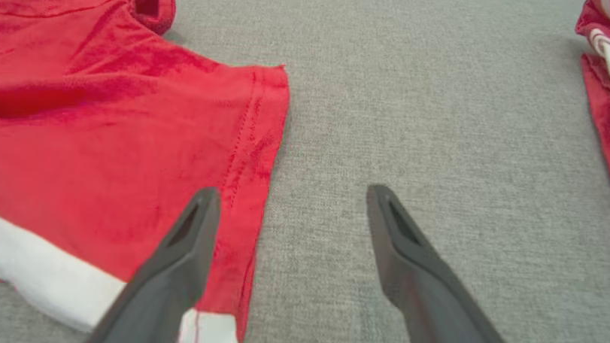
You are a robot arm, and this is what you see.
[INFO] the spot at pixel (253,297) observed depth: 13.1 centimetres
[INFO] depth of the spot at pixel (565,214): 16.3 centimetres
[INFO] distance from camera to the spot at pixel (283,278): 13.6 centimetres
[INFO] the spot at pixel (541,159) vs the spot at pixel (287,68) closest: the spot at pixel (541,159)
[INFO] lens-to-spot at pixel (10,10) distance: 19.6 centimetres
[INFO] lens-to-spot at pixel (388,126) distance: 18.9 centimetres
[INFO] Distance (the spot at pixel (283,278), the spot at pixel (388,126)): 9.5 centimetres
